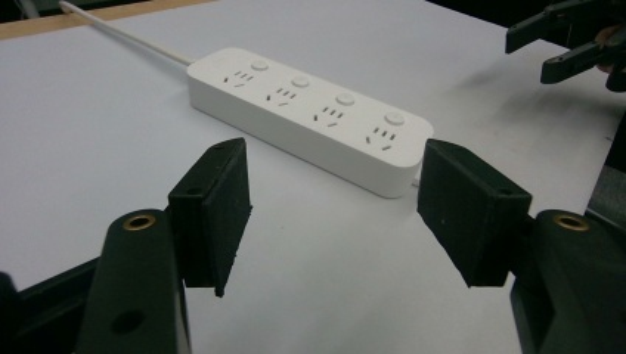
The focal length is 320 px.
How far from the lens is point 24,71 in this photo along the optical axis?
29.3 cm

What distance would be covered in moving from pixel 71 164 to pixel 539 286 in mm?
268

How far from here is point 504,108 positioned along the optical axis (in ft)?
1.103

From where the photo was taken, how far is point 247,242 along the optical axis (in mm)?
192

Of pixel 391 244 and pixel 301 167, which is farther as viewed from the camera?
pixel 301 167

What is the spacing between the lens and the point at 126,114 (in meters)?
0.266

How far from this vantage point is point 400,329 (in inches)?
6.49

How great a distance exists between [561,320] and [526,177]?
0.806ft

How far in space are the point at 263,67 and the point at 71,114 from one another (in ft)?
0.528

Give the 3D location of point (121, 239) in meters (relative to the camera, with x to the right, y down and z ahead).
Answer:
(-0.041, 0.013, 0.068)

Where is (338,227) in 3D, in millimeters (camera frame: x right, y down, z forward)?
(16, 33, 206)

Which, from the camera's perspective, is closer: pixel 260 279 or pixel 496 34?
pixel 260 279

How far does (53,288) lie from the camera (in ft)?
0.214

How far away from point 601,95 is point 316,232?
408 millimetres

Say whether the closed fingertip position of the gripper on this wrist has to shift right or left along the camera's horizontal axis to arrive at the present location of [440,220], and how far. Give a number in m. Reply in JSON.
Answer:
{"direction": "right", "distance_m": 0.029}

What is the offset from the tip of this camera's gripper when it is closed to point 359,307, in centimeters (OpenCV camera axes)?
(1.5, 6.8, 5.9)

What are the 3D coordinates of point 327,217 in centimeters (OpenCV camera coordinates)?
(0.9, 2.7, 21.2)

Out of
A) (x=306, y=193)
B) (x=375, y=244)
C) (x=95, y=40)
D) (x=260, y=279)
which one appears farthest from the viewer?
(x=95, y=40)

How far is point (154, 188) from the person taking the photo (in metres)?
0.214

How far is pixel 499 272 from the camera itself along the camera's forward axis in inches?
3.26

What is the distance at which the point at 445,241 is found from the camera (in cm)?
9.7

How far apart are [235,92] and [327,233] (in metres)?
0.131

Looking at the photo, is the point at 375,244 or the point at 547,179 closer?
the point at 375,244

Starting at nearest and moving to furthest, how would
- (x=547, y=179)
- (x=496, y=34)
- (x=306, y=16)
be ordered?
(x=547, y=179)
(x=306, y=16)
(x=496, y=34)

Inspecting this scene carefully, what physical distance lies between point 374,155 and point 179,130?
157mm

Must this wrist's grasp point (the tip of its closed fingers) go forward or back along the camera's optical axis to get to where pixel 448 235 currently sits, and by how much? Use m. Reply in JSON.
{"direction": "back", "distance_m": 0.017}

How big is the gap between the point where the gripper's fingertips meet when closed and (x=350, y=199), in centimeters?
11.5
